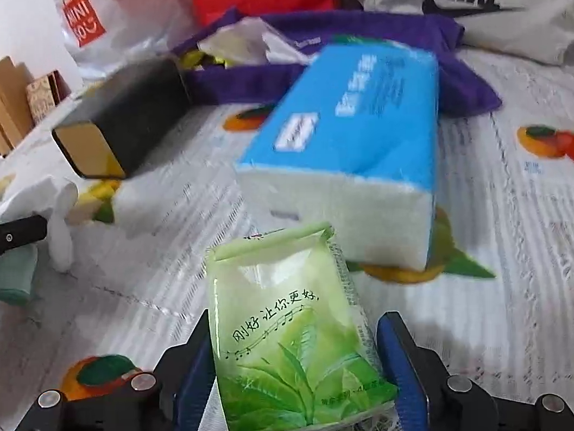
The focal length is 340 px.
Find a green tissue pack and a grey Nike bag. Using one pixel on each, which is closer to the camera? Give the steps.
Green tissue pack: at (296, 359), depth ≈ 9.2 cm
Grey Nike bag: at (519, 1), depth ≈ 27.8 cm
Comparison: 9.2 < 27.8
Closer: green tissue pack
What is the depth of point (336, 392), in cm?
8.8
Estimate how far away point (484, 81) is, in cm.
24.0
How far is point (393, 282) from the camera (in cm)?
15.5
